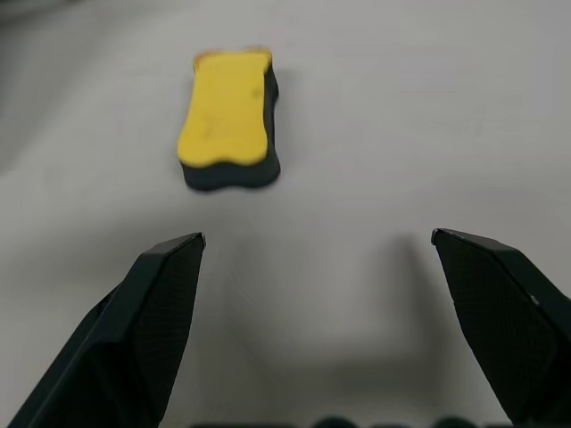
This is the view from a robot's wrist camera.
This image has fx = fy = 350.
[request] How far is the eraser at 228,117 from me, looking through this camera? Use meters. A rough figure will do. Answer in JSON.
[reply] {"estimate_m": 0.14}
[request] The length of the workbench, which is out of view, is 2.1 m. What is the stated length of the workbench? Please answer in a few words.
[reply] 2.1 m
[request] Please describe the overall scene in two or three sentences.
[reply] A yellow eraser with a dark base rests on a plain, pale grey surface. Two dark gripper fingers extend into view from the lower left and lower right, and soft shadows fall across the surface.
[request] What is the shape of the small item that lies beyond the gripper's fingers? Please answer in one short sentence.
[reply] It is roughly oblong, with wavy ends and sides that curve slightly inward.
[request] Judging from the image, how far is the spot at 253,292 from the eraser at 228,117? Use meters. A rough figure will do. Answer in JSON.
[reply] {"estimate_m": 0.07}
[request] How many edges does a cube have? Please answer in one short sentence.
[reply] A cube has twelve edges.
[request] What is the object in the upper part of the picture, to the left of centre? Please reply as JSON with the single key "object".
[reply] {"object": "eraser"}
